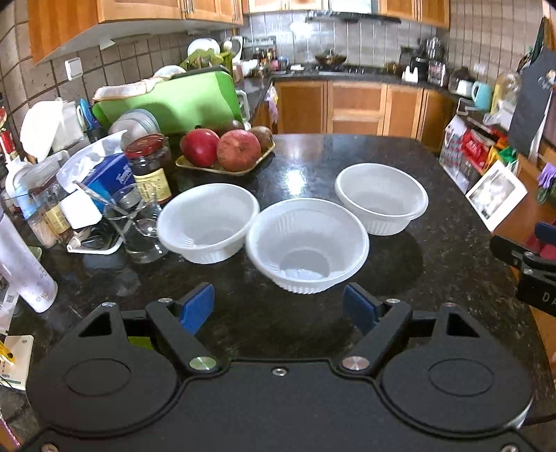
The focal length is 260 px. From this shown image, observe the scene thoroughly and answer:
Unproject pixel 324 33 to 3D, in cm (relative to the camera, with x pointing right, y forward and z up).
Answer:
(50.4, 224.0, 215.4)

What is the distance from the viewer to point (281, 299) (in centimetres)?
27.7

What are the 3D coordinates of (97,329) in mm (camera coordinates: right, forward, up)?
(-66, 72, -37)

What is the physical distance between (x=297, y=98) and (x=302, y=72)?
29.3cm

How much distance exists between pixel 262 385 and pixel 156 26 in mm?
1335

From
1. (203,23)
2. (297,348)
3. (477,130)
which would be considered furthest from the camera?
(477,130)

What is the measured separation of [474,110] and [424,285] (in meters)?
2.037

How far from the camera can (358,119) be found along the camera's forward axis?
236.1 cm

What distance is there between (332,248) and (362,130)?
2.493m

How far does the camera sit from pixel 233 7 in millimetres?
1513

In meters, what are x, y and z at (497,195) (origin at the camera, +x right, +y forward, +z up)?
(1.275, 1.101, 0.189)

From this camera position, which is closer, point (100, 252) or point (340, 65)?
point (100, 252)

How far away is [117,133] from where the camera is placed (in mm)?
376

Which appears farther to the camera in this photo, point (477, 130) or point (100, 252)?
point (477, 130)

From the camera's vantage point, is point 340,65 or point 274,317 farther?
point 340,65

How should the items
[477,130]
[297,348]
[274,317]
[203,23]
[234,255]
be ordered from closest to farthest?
[297,348]
[274,317]
[234,255]
[203,23]
[477,130]

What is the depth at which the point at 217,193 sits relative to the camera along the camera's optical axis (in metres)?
0.347

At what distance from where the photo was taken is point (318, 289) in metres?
0.247

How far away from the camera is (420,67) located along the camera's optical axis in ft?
6.583

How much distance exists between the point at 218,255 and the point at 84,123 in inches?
31.33

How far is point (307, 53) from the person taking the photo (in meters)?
2.430

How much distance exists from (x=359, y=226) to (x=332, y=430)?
248mm

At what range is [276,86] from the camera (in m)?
2.180
